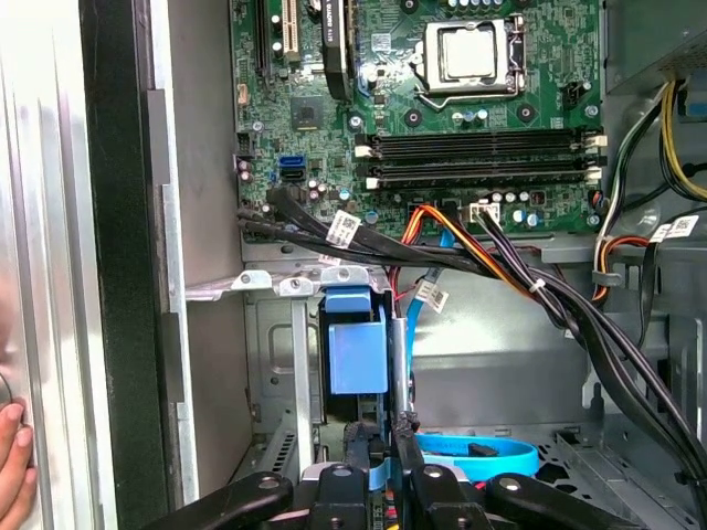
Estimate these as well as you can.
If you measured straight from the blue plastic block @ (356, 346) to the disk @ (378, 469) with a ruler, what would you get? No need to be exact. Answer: The distance is about 4 cm.
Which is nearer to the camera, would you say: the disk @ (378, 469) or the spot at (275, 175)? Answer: The closer one is the disk @ (378, 469).
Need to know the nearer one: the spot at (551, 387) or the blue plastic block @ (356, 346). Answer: The blue plastic block @ (356, 346) is closest.
